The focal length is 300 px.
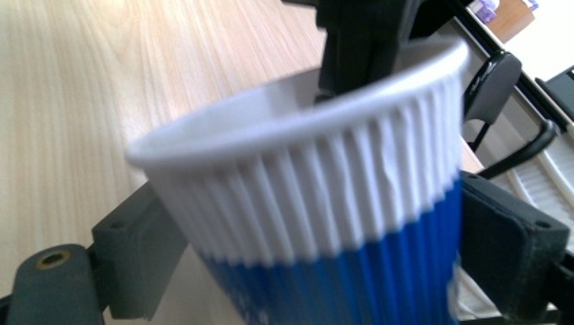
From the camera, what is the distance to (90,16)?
18.8cm

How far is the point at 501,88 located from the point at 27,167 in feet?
3.327

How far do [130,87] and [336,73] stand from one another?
14.7 centimetres

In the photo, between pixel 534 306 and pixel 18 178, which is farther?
pixel 18 178

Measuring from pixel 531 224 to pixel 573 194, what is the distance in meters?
0.096

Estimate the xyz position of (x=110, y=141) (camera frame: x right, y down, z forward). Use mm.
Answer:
(-91, -11, 151)

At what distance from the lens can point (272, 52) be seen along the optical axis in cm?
29.6

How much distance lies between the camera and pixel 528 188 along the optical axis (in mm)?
142

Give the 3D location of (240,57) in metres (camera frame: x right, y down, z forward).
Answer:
(-0.041, -0.092, 0.259)

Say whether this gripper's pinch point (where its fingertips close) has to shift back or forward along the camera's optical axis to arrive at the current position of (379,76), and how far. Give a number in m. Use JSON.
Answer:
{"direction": "back", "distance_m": 0.038}

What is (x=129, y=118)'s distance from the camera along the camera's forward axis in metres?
0.164

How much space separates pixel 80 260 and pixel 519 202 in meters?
0.101

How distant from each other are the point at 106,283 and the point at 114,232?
13 mm

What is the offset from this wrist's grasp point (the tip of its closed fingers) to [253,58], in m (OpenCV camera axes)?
(-0.039, -0.101, 0.158)

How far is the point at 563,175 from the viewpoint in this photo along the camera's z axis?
0.132 m

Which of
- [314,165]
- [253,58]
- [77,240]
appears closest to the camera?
[314,165]

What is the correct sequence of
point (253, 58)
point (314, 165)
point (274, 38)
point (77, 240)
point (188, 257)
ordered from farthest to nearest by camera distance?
point (274, 38), point (253, 58), point (188, 257), point (77, 240), point (314, 165)

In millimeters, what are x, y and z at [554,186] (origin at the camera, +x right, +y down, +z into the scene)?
(123, 11, 134)

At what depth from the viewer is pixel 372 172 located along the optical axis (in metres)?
0.057

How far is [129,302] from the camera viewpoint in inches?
2.64

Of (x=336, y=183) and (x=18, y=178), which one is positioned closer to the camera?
(x=336, y=183)

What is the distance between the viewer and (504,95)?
0.883 metres

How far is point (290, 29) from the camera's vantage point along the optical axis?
35.0 centimetres

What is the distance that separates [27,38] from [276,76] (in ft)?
0.577

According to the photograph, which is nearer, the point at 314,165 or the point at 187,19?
the point at 314,165

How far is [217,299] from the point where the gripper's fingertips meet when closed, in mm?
76

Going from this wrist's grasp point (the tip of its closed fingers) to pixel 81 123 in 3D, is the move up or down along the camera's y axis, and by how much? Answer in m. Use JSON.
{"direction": "up", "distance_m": 0.026}
